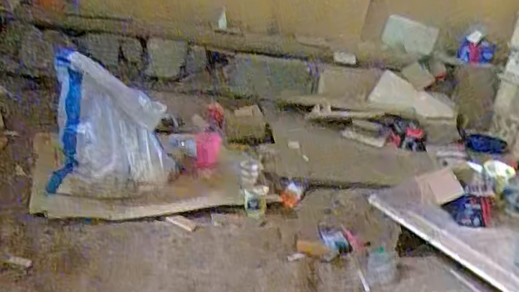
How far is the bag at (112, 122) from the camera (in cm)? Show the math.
Opposite edges: (68, 49), (68, 192)
Actual span ≈ 38.9 cm
Apparent span = 192 − 49 = 143 px
Focal length ≈ 530 px
Distance = focal length × actual span / apparent span = 530 × 38.9 / 143 = 144.2 cm
